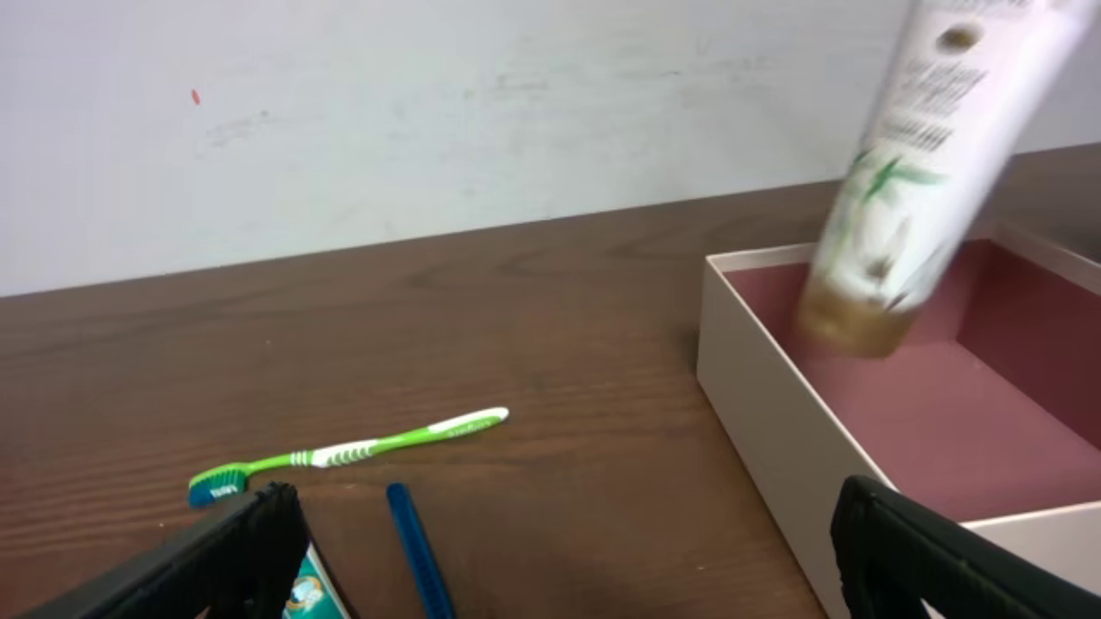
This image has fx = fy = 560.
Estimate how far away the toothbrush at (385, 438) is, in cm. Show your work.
True size ≈ 18.0 cm
Endpoints: (190, 492), (498, 407)
Apparent size = √((498 - 190)² + (492 - 407)²) = 320 px
Distance from the camera = focal length × true size / apparent size = 560 × 18.0 / 320 = 31.5 cm
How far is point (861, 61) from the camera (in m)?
0.592
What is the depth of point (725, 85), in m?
0.581
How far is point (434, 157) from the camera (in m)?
0.566
